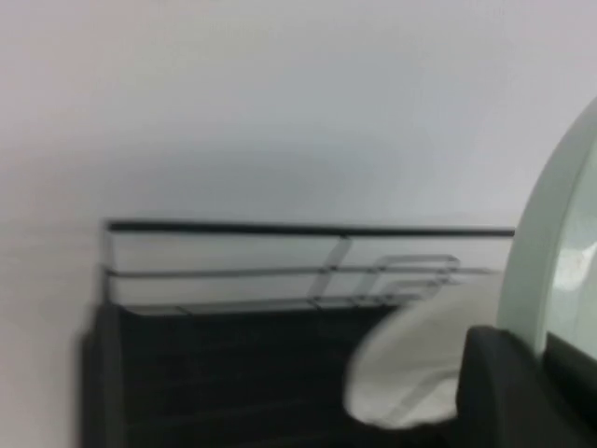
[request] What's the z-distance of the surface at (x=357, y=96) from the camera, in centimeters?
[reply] It's roughly 54.4 cm from the lens.
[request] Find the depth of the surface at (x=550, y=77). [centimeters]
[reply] That's 61.3 cm.
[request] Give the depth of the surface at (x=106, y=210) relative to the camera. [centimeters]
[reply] Depth: 54.0 cm.
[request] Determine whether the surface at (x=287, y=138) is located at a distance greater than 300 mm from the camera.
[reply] yes
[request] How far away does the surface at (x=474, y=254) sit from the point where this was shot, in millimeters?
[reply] 778 mm or so.
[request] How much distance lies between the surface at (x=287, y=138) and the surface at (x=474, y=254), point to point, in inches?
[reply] Around 14.1 in, point to point.
